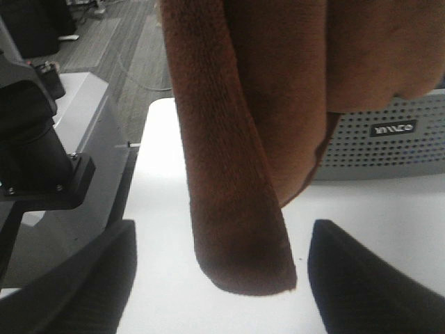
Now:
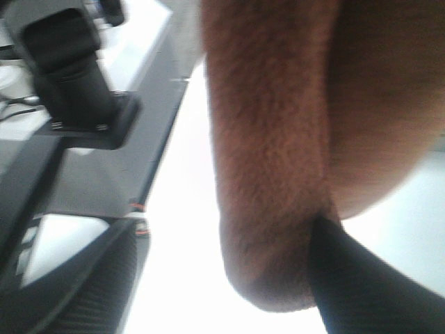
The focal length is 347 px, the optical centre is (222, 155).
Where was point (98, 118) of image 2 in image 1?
[53, 180]
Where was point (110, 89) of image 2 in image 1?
[63, 151]
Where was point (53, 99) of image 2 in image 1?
[6, 165]
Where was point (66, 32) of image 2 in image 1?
[22, 101]
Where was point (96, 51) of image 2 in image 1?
[52, 117]
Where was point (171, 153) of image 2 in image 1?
[128, 202]
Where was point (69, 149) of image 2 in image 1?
[25, 214]
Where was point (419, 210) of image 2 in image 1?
[348, 214]
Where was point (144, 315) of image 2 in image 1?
out of view
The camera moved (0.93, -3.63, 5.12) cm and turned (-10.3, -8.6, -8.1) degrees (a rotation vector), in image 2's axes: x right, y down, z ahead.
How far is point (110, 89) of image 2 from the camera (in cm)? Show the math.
Same point in image 1: (63, 151)
Lens distortion: small
With the camera's turn undone = (63, 151) rotated by (10.3, 8.6, 8.1) degrees = (126, 72)
Shift in y = 72 - 89 = -17 px
Pixels from centre = 72 - 155 = -83 px
Depth = (focal length × move down - pixels from centre × move ahead) / shift = (347 × (-3.63) - (-83) × 5.12) / (-17) = (-1259.61 - (-424.96)) / (-17) = -834.65 / (-17) = 49.1 cm
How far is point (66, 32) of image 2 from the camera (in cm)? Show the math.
Same point in image 1: (22, 101)
Lens distortion: small
With the camera's turn undone = (22, 101) rotated by (10.3, 8.6, 8.1) degrees = (92, 17)
Shift in x = 92 - 66 = 26 px
Pixels from centre = 92 - 222 = -130 px
Depth = (focal length × move right - pixels from centre × move ahead) / shift = (347 × 0.93 - (-130) × 5.12) / 26 = (322.71 - (-665.6)) / 26 = 988.31 / 26 = 38.0 cm
